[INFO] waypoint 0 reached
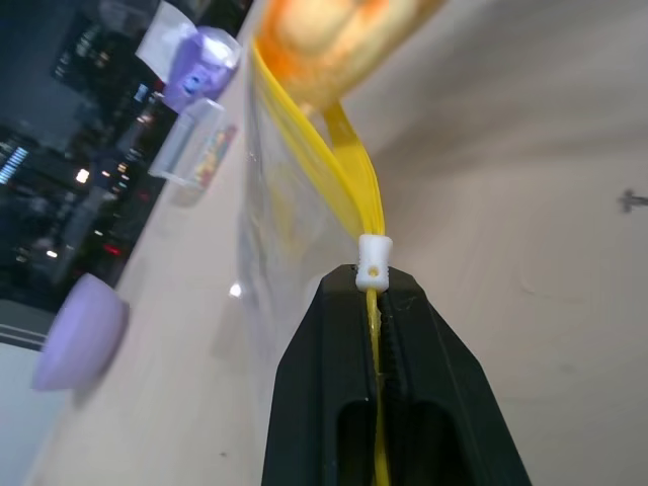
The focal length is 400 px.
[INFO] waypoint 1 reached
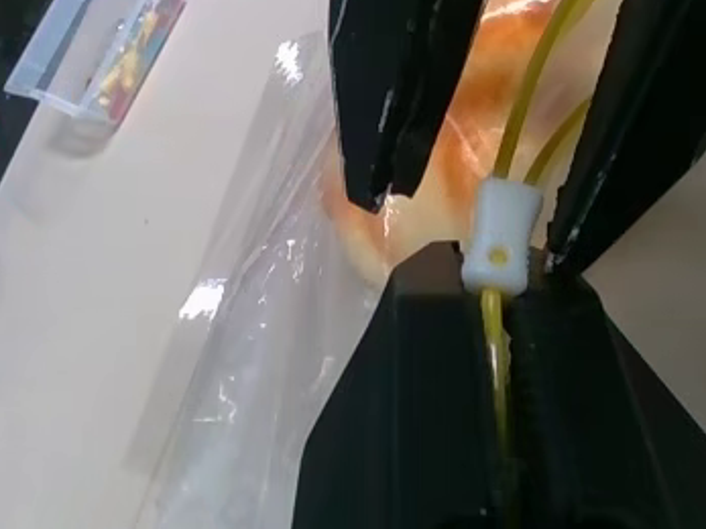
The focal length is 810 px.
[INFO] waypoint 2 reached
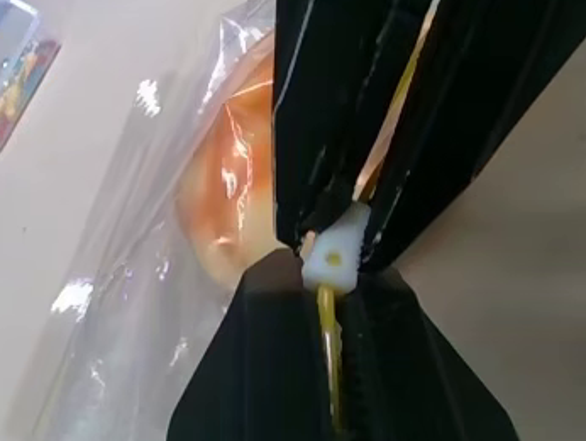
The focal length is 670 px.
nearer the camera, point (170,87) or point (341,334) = point (341,334)
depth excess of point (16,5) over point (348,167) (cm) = 35.3
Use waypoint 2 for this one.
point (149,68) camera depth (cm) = 32.9
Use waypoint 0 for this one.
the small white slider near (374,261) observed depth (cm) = 8.4
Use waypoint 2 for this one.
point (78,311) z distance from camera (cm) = 27.0
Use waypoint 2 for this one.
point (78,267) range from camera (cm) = 28.7
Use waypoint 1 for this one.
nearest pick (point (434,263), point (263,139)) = point (434,263)
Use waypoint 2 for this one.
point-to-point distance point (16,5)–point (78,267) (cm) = 23.8
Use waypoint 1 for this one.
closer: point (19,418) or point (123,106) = point (19,418)
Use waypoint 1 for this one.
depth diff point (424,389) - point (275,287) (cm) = -19.1
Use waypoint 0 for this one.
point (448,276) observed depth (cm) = 16.0
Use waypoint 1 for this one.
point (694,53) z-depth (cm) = 6.9
